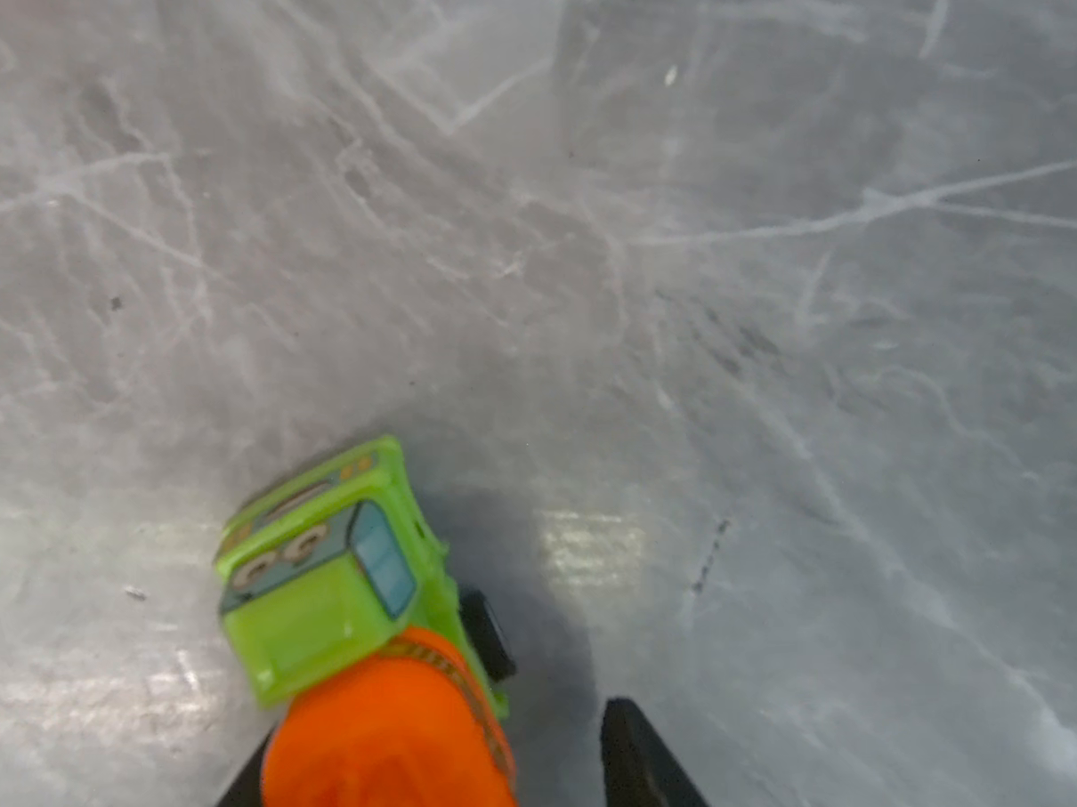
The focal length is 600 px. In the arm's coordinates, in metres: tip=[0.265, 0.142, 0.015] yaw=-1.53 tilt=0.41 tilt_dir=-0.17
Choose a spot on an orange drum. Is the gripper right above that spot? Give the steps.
Orange drum: at (395, 789)
Going straight down, the gripper lands at: (455, 730)
Error right in the image ≈ -0.009 m
Error up in the image ≈ 0.013 m, ignoring height (the point only appears below the landing spot because of the viewpoint)
Image right, in the arm's axes = (cos(yaw), sin(yaw)) = (cos(-1.53), sin(-1.53)) = (0.041, -0.999)
Image up, in the arm's axes = (-sin(yaw), cos(yaw)) = (0.999, 0.041)
Move = error right × image right + error up × image up = -0.009 × (0.041, -0.999) + 0.013 × (0.999, 0.041) = (0.013, 0.010) m
Target = tip + move = (0.265, 0.142) + (0.013, 0.010) = (0.278, 0.152) m
Distance to move = √(0.013² + 0.010²) = 0.016 m
Lined up (within 0.02 m)? 0.016 < 0.02, so yes
